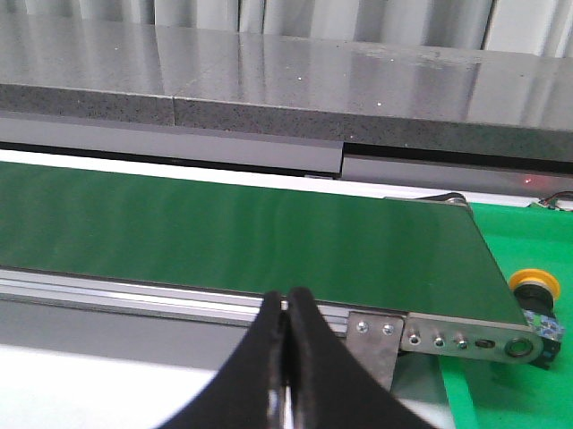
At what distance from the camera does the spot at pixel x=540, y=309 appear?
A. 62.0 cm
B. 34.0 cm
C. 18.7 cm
B. 34.0 cm
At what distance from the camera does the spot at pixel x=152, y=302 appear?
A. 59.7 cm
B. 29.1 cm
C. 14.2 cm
B. 29.1 cm
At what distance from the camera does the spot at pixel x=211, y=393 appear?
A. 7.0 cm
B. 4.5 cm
A. 7.0 cm
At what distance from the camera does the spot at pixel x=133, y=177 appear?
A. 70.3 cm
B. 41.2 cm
B. 41.2 cm
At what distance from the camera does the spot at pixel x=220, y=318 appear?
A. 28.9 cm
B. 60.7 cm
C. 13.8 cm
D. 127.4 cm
A. 28.9 cm
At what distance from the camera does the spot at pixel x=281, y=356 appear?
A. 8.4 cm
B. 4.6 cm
A. 8.4 cm
